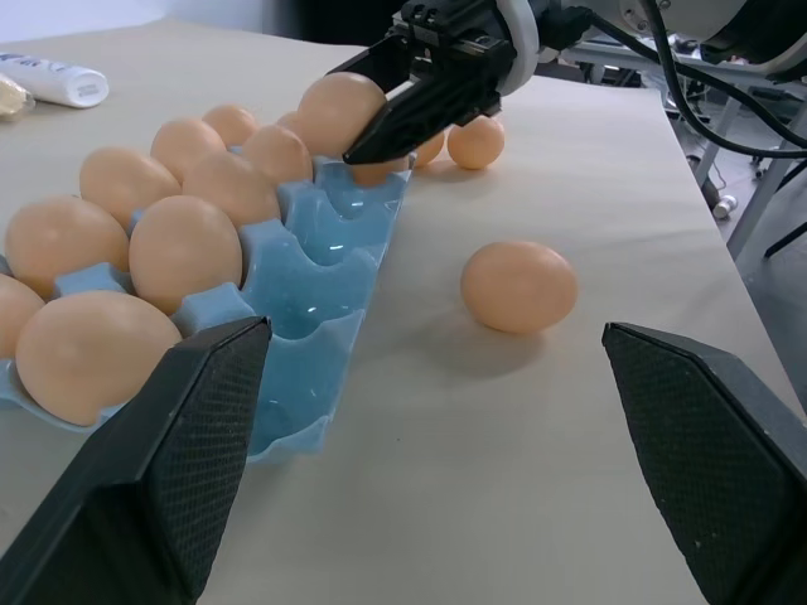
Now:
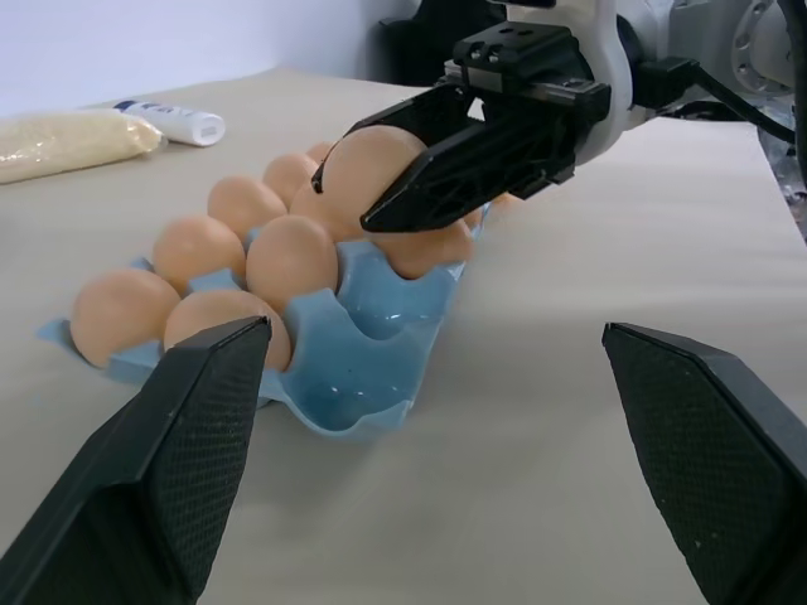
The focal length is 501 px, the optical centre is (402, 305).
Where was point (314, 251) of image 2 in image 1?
[211, 238]
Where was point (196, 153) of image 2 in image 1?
[72, 116]
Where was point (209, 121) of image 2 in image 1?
[88, 78]
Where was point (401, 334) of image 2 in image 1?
[319, 332]
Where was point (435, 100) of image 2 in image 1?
moved
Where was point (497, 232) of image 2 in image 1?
[418, 204]
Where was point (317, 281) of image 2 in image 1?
[215, 275]
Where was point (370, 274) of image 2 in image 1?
[279, 261]
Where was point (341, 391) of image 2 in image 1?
hidden
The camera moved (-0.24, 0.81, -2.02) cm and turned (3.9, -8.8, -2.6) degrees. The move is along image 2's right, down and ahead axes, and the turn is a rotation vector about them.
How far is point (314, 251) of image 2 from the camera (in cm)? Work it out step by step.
Same point in image 1: (211, 238)
Lens distortion: small
With the camera's turn undone = (211, 238) rotated by (-3.9, 8.8, 2.6) degrees = (298, 268)
Parallax in y = 268 - 251 = 17 px
Pixels from centre = 268 - 305 = -37 px
Depth = (focal length · move down - pixels from centre · move ahead) / parallax = (501 · 0.81 - (-37) · (-2.02)) / 17 = (405.81 - 74.74) / 17 = 331.07 / 17 = 19.5 cm
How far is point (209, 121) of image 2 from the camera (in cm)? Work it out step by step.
Same point in image 1: (88, 78)
Lens distortion: small
With the camera's turn undone = (88, 78) rotated by (-3.9, 8.8, 2.6) degrees = (202, 122)
Parallax in x = 202 - 209 = -7 px, too small to triangulate
Depth ≈ 47.0 cm
